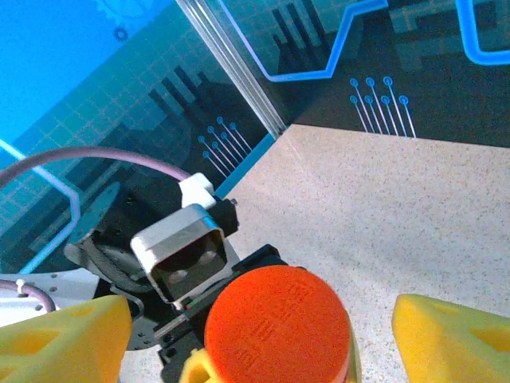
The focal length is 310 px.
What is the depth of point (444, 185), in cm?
48.4
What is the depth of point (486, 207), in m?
0.42
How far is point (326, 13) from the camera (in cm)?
51.1
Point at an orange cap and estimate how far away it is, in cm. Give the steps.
Pixel: (279, 329)
Opposite edges: (206, 324), (349, 324)
Span in the image = 349 - 206 = 143 px
Physical span ≈ 4.8 cm
Depth = focal length × physical span / span in the image = 310 × 4.8 / 143 = 10.4 cm
